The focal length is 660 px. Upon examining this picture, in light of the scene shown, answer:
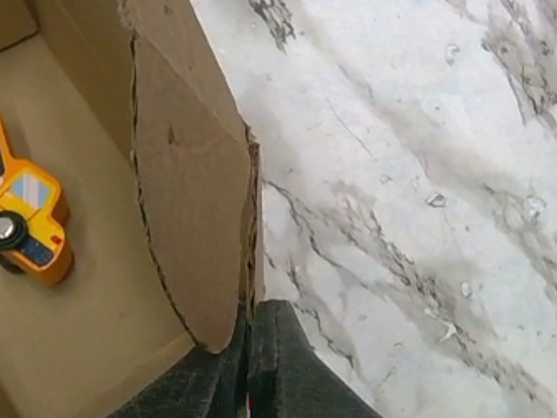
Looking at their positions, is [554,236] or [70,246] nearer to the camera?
[70,246]

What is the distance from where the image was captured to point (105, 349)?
0.25m

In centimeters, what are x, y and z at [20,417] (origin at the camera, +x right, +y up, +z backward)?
(-9.6, -7.8, -24.1)

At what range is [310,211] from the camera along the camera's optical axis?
28.6cm

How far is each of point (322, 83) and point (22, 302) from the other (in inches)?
6.44

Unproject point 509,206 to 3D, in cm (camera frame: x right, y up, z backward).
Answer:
(10.4, 0.1, -29.3)

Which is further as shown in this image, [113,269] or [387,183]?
[387,183]

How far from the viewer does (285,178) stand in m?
0.29

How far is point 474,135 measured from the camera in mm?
305

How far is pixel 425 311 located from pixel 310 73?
0.12 meters

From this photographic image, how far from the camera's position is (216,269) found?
11.4 cm

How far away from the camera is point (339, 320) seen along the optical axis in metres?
0.27

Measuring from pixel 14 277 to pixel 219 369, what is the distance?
0.19 m

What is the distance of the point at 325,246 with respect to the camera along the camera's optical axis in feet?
0.92

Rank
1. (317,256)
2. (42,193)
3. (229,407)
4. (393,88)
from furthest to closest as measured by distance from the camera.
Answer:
(393,88) → (317,256) → (42,193) → (229,407)

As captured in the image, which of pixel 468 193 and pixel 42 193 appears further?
pixel 468 193

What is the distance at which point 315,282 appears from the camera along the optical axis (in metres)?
0.27

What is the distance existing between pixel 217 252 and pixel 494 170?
21.6 centimetres

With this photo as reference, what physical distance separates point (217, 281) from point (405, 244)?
0.18 meters

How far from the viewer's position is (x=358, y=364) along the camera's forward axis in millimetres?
263

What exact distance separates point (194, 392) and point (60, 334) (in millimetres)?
181

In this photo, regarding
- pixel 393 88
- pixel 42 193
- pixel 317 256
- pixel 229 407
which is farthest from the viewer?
pixel 393 88

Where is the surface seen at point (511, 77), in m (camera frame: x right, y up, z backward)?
(0.113, 0.064, -0.318)
